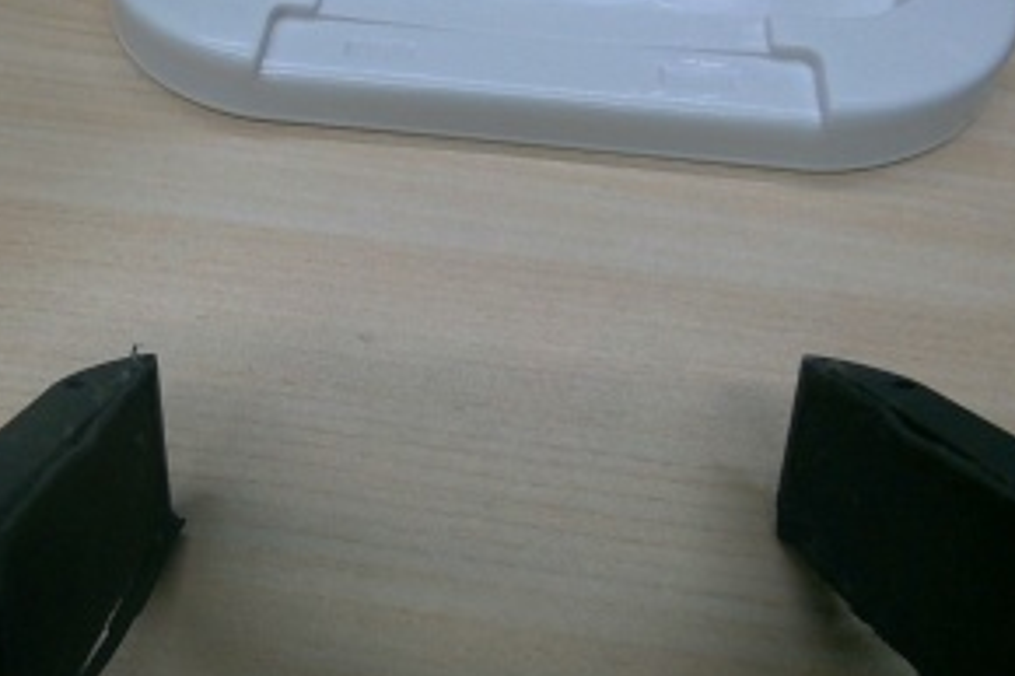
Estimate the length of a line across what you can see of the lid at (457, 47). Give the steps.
Real size ≈ 15.1 cm
Edges: (127, 47), (1013, 47)
Size in pixels = 1013 − 127 = 886 px
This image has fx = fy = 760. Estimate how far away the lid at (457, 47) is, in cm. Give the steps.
Distance from the camera = focal length × real size ÷ size in pixels = 760 × 15.1 ÷ 886 = 13.0 cm
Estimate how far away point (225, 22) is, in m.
0.129
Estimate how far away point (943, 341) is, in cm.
11.3
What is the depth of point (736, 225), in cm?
12.3
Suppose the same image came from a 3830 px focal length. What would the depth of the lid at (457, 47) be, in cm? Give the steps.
Distance from the camera = focal length × real size ÷ size in pixels = 3830 × 15.1 ÷ 886 = 65.3 cm
